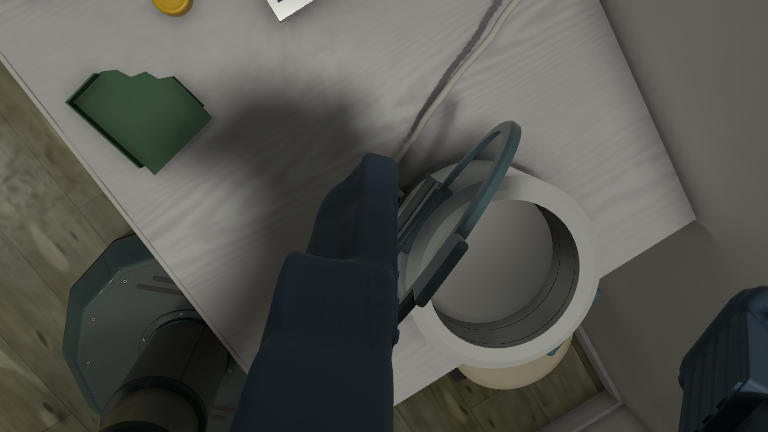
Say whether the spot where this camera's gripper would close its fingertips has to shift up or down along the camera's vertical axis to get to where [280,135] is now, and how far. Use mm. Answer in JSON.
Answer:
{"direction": "up", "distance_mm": 69}

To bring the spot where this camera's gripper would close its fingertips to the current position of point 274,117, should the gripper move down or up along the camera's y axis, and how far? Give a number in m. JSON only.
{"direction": "up", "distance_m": 0.085}

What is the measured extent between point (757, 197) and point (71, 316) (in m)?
1.165

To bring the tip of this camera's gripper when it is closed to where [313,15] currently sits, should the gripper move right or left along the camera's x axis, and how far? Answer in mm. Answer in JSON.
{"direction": "left", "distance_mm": 60}

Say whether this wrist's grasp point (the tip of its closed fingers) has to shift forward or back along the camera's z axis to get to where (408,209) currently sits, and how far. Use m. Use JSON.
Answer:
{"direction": "forward", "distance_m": 0.260}

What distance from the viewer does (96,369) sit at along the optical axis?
1.071 m

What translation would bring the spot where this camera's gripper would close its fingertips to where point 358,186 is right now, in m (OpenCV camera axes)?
(-0.006, -0.005, -0.025)

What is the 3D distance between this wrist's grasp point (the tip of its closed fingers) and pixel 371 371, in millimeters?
80

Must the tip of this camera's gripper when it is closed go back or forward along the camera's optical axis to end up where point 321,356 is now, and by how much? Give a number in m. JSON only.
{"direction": "back", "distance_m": 0.076}

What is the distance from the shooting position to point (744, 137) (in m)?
0.408

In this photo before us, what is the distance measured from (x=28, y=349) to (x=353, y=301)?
1461 millimetres

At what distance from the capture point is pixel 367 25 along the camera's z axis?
457 millimetres

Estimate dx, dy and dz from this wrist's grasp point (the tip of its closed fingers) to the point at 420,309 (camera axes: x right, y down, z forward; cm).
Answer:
(2.8, 7.4, 25.7)

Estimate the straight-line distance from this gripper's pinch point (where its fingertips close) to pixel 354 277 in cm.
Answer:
6.1

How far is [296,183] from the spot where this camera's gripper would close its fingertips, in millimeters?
339

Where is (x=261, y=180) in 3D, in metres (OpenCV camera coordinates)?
(-0.110, -0.032, 0.475)

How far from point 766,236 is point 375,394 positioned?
50.5cm

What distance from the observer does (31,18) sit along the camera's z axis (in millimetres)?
423

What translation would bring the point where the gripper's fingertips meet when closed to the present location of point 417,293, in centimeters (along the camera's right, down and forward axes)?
(1.3, 3.3, 6.3)

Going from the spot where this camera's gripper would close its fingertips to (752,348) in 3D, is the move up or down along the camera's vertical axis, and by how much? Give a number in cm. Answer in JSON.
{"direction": "down", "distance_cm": 3.1}
